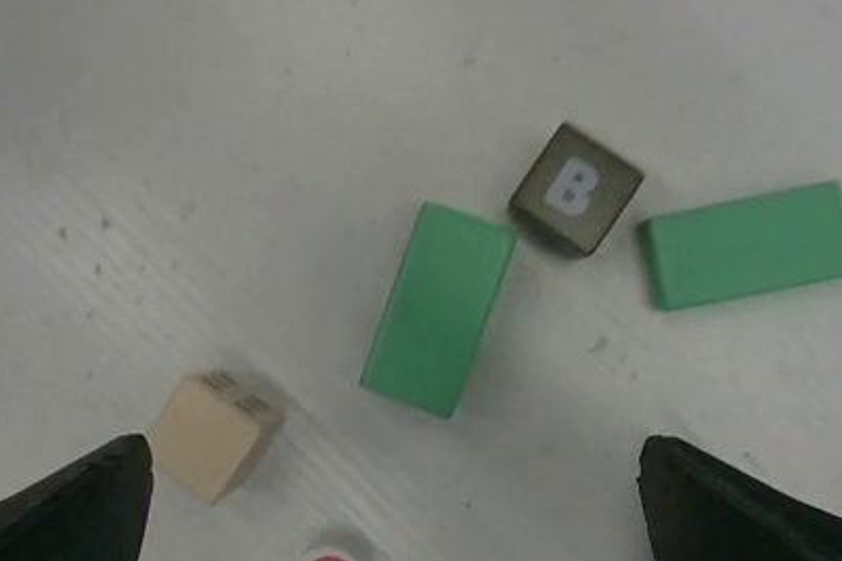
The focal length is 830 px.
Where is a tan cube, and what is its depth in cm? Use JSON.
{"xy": [218, 434], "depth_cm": 24.9}
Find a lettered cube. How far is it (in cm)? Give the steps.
Location: (577, 187)
Edge pixels: (547, 235), (605, 148)
Size in pixels = √((605 − 547)² + (235 − 148)²) = 105 px
Actual size ≈ 3.0 cm
Depth = focal length × actual size / size in pixels = 830 × 3.0 / 105 = 23.7 cm
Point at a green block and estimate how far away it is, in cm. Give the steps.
Location: (438, 308)
Edge pixels: (404, 402), (471, 217)
Size in pixels = √((471 − 404)² + (402 − 217)²) = 197 px
Actual size ≈ 5.8 cm
Depth = focal length × actual size / size in pixels = 830 × 5.8 / 197 = 24.4 cm
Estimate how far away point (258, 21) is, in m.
0.273
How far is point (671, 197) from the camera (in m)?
0.264
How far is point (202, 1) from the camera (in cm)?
27.4
